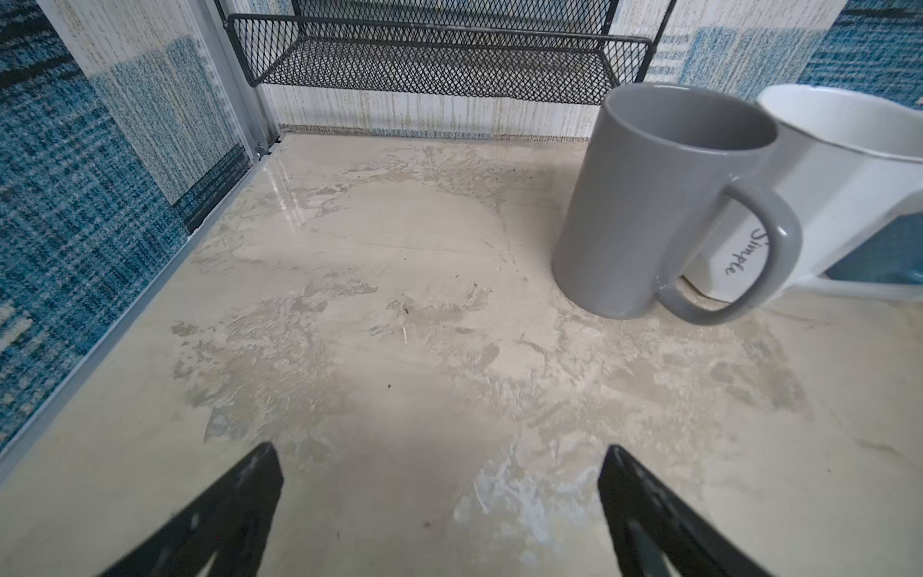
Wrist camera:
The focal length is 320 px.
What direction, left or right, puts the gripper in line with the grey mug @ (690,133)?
right
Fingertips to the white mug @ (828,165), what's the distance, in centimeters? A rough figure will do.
21cm
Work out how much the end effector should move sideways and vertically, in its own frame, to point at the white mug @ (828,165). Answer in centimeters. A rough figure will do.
right 18cm, up 6cm
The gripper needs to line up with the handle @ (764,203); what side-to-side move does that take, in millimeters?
right 133mm
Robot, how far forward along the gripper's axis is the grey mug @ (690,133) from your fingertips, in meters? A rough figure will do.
0.15m
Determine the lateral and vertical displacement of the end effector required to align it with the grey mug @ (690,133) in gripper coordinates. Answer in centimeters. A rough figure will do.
right 15cm, up 7cm
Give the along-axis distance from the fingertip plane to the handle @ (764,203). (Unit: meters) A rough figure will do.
0.07m
